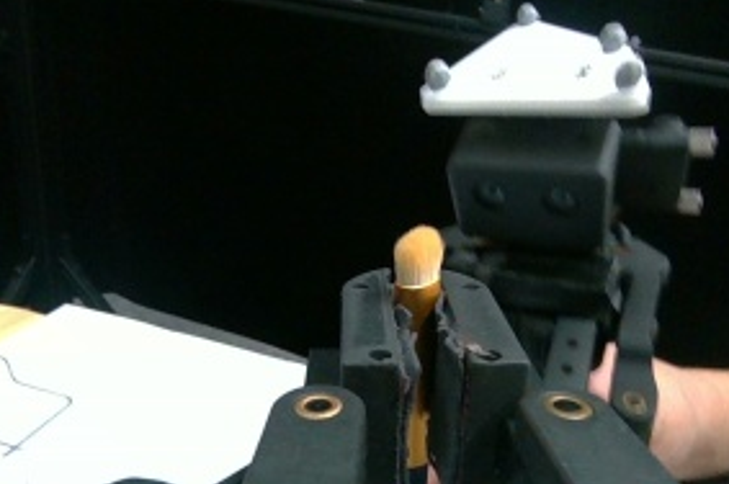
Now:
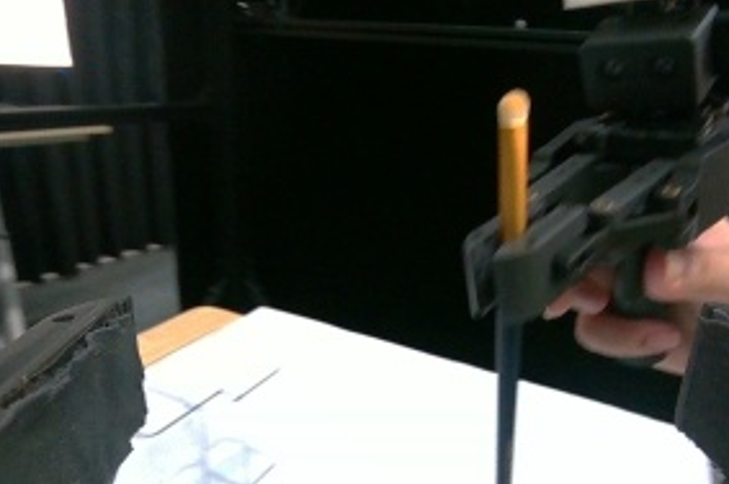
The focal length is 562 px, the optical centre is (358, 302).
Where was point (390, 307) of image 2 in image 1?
[227, 288]
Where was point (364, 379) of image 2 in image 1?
[190, 389]
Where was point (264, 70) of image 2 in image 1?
[70, 16]
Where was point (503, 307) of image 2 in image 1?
moved
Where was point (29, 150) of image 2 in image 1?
out of view
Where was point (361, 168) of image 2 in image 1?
[191, 137]
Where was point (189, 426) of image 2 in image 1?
out of view
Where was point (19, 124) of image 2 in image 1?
out of view
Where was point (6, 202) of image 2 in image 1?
out of view
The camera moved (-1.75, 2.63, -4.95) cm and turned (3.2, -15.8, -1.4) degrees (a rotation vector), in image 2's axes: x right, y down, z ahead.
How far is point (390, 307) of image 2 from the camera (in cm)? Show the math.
Match in image 1: (227, 288)
Lens distortion: small
Without the rotation = (227, 288) rotated by (-3.2, 15.8, 1.4) degrees = (384, 318)
Parallax in y = 318 − 307 = 11 px
Pixels from centre = 318 − 302 = 16 px
Depth = (focal length × move down − pixels from centre × move ahead) / parallax = (562 × 2.63 − 16 × (-4.95)) / 11 = (1478.06 − (-79.2)) / 11 = 1557.26 / 11 = 141.6 cm
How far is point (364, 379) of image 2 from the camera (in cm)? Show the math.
Match in image 1: (190, 389)
Lens distortion: small
Without the rotation = (190, 389) rotated by (-3.2, 15.8, 1.4) degrees = (347, 415)
Parallax in y = 415 − 379 = 36 px
Pixels from centre = 415 − 302 = 113 px
Depth = (focal length × move down − pixels from centre × move ahead) / parallax = (562 × 2.63 − 113 × (-4.95)) / 36 = (1478.06 − (-559.35)) / 36 = 2037.41 / 36 = 56.6 cm
